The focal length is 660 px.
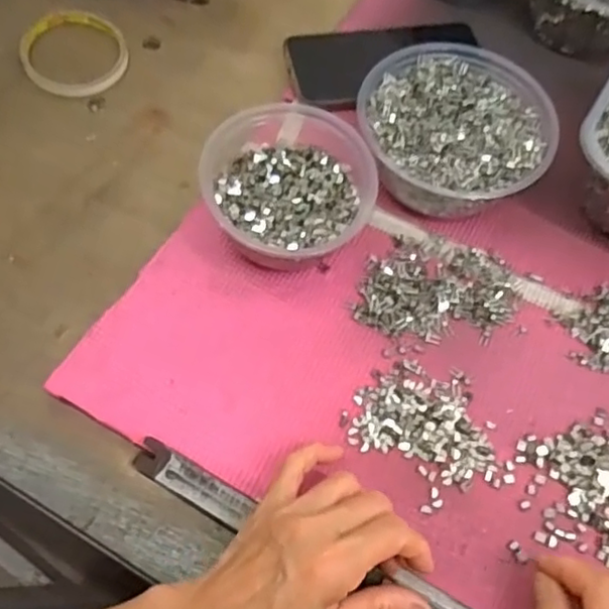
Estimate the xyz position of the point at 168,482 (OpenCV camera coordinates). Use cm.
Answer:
(-8.1, 10.7, 38.9)

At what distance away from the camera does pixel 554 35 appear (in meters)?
0.568

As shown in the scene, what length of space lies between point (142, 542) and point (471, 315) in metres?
0.258

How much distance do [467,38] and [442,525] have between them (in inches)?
16.10

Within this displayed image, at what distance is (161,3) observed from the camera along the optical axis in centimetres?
58.8

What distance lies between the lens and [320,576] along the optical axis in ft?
1.000

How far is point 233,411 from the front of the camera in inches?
16.15

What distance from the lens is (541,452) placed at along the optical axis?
0.406 meters

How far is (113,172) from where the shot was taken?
50.5 centimetres

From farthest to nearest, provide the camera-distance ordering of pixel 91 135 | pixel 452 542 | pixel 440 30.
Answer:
pixel 440 30 > pixel 91 135 > pixel 452 542

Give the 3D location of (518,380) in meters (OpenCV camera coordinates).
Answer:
(0.141, 0.051, 0.432)

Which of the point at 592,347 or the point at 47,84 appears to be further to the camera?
the point at 47,84

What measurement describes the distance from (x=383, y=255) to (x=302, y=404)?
12.6 centimetres

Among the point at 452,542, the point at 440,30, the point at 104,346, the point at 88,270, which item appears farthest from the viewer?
the point at 440,30

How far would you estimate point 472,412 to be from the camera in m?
0.418

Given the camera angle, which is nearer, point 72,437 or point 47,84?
point 72,437

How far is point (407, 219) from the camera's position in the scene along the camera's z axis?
19.17 inches

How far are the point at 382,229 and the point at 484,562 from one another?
0.774 feet

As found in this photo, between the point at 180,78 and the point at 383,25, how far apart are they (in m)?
0.180

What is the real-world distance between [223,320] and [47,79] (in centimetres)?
25.8

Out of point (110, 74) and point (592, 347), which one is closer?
point (592, 347)

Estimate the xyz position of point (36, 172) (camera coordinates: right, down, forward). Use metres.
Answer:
(-0.197, -0.096, 0.497)

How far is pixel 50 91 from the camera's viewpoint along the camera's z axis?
1.753 ft
